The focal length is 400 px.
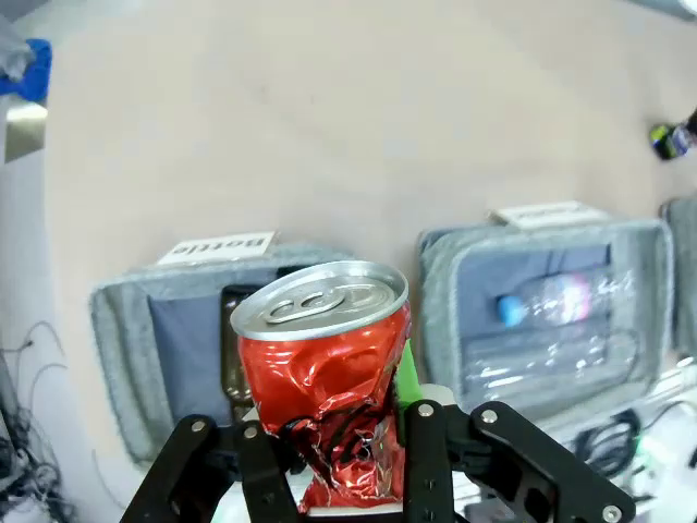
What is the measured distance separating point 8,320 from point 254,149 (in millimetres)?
1481

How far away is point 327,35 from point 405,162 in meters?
0.18

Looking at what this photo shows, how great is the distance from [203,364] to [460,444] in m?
0.38

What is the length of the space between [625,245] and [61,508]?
6.978 feet

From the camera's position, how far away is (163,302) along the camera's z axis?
0.41m

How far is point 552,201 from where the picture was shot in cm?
42.7

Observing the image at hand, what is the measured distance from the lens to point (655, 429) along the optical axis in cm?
56.1

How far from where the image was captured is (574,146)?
0.42 metres

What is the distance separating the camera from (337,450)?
0.345 ft

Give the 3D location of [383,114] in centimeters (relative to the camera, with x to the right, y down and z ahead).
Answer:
(3.8, -16.9, 41.6)

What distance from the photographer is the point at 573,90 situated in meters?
0.42

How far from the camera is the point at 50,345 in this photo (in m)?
1.14

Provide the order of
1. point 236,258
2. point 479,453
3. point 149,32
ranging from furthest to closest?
point 149,32 > point 236,258 > point 479,453

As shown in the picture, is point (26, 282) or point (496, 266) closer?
point (496, 266)

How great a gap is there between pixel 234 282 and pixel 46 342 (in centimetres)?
125.9

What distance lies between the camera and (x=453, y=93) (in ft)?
1.37

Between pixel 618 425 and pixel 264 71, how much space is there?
0.81 m

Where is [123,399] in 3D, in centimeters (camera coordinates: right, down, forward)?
(-24.2, 14.1, 36.0)

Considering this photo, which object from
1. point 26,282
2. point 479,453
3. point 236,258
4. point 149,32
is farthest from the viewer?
point 26,282

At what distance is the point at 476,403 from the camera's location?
42.5 cm

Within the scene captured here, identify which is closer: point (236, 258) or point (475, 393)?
point (236, 258)

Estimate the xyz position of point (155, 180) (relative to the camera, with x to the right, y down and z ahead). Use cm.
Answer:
(-22.3, -10.0, 41.0)

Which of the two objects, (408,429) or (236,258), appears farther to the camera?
(236,258)
